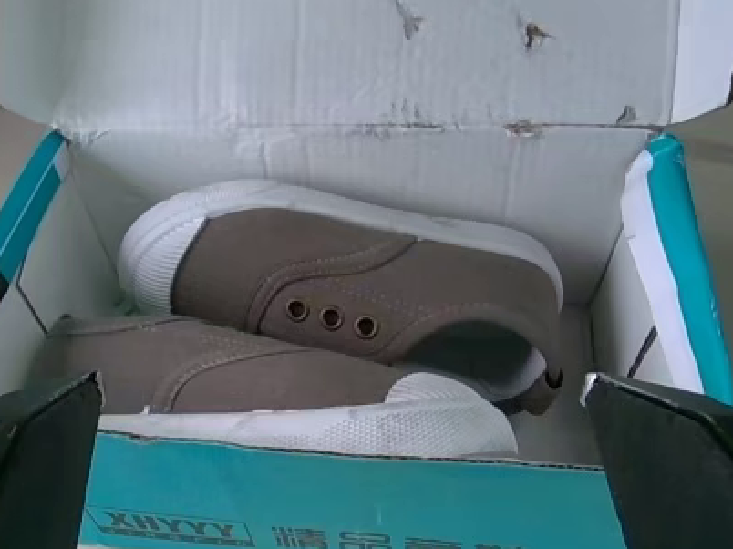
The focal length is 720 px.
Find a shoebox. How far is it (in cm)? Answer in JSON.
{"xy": [445, 70], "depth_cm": 23.4}
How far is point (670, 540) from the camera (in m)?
0.08
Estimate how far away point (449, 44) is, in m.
0.23
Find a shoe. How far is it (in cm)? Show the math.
Position in the image: (296, 265)
Edge pixels: (140, 218), (559, 333)
Size in pixels = √((559 − 140)² + (333 − 218)²) = 434 px
Real size ≈ 14.7 cm
Depth = focal length × real size ÷ size in pixels = 720 × 14.7 ÷ 434 = 24.4 cm
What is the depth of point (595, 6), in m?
0.22
